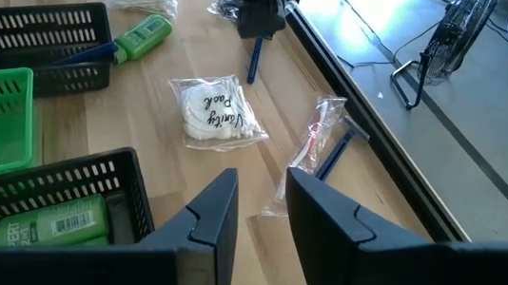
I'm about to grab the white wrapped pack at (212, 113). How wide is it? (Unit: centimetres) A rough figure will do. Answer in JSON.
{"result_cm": 8}
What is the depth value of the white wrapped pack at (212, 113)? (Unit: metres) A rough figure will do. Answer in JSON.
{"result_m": 0.34}
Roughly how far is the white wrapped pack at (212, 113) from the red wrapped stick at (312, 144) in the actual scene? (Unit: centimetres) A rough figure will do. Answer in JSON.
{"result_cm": 12}
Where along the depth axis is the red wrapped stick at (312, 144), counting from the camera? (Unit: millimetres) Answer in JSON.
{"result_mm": 363}
